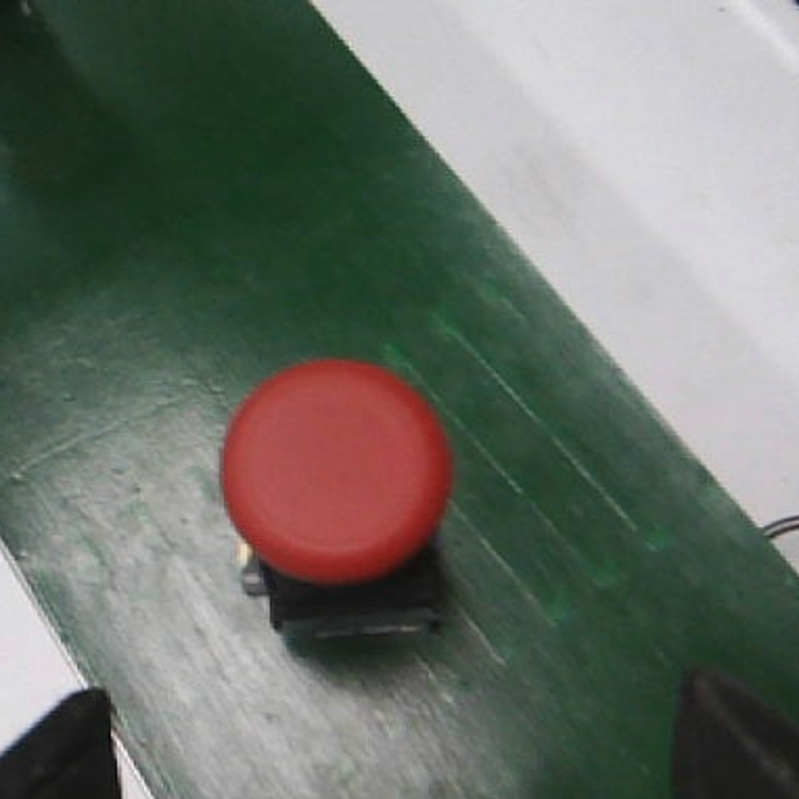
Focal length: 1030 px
Give me the width of the red button, please.
3.4 cm

